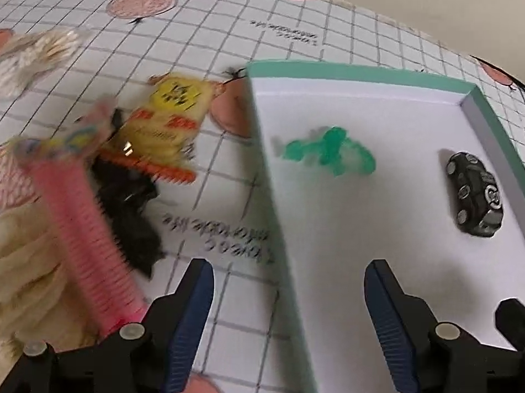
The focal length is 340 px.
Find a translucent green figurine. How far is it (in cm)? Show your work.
Position in the image: (338, 153)
Edges: (327, 167), (340, 127)
Size in pixels = √((340 - 327)² + (167 - 127)²) = 42 px
Real size ≈ 2.9 cm
Distance = focal length · real size / size in pixels = 340 · 2.9 / 42 = 23.5 cm
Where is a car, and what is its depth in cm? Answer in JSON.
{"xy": [480, 203], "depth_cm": 21.5}
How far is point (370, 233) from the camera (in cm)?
21.0
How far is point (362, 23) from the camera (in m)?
0.35
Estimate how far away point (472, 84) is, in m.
0.29
